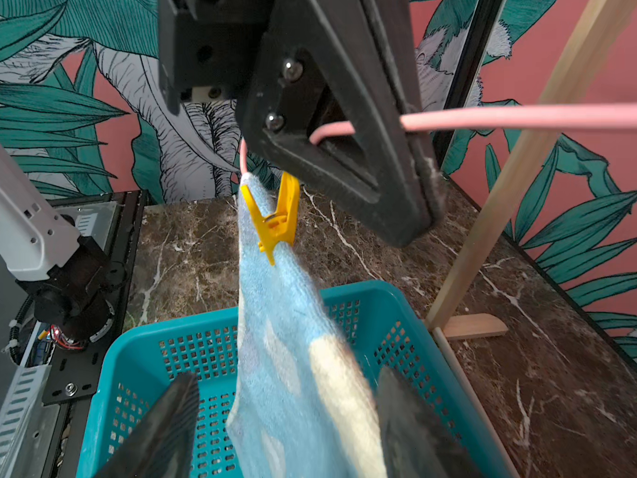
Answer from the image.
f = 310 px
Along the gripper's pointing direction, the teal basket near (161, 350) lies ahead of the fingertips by 19.3 centimeters.
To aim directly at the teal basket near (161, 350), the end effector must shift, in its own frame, down.
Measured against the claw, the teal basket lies left.
